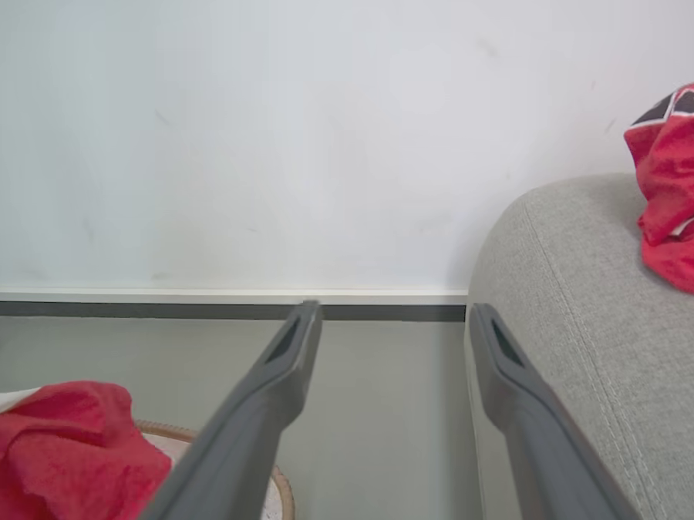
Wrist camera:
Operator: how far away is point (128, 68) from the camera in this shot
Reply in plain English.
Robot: 51.6 centimetres, roughly.
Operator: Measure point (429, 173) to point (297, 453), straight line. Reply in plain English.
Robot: Somewhere around 43.4 centimetres.
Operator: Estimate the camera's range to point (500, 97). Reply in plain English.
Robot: Close to 45.2 centimetres.
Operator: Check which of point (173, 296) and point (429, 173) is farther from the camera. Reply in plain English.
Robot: I'd go with point (173, 296).
